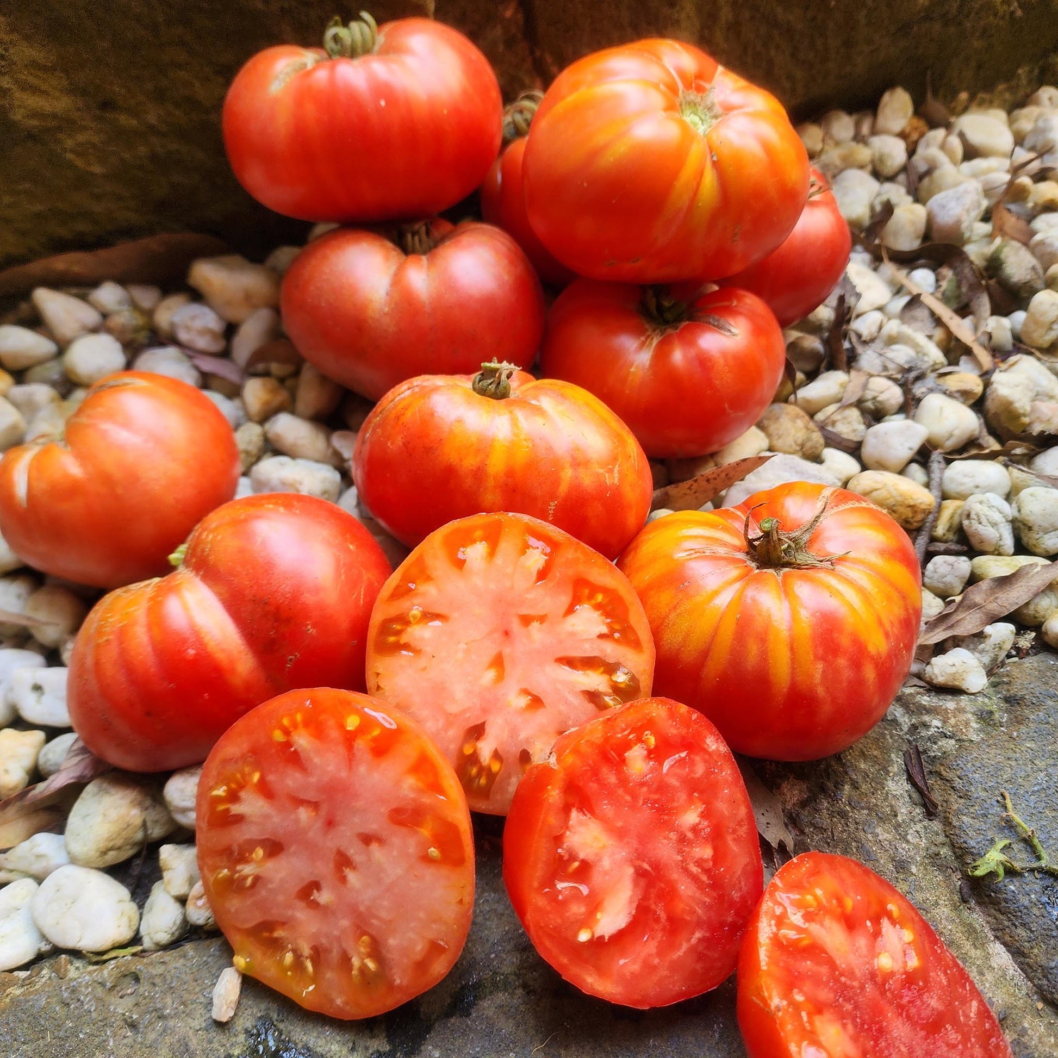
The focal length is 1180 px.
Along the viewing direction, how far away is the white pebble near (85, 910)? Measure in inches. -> approximately 14.1 in
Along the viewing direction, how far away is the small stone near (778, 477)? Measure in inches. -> approximately 18.2 in
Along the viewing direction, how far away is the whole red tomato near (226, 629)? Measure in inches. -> approximately 14.5 in
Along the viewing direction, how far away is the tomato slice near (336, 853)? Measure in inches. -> approximately 12.9 in
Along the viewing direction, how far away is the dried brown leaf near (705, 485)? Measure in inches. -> approximately 17.5 in
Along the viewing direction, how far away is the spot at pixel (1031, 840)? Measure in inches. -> approximately 14.2 in
